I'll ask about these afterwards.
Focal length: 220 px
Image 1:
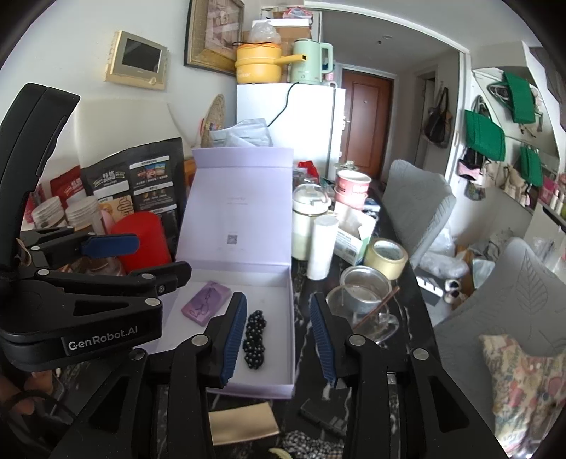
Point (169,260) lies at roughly 0.375 m from the camera.
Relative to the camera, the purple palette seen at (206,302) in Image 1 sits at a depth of 0.356 m.
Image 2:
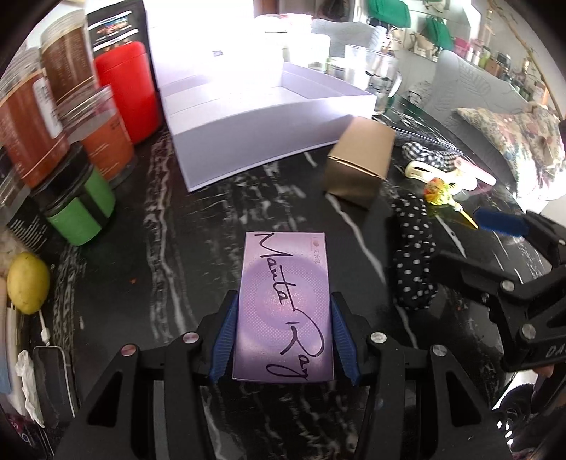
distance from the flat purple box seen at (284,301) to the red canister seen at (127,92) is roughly 0.296 m
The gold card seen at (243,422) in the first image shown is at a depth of 0.182 m.
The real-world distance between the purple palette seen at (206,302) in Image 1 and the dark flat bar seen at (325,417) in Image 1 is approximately 0.265 m.
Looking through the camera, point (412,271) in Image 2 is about 0.117 m away.
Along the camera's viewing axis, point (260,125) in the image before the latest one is 0.546 m out.
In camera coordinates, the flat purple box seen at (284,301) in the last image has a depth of 0.111 m.
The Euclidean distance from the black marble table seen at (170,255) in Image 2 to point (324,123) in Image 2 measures 0.186 m.
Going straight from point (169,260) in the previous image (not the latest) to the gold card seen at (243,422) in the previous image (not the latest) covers 0.307 m.
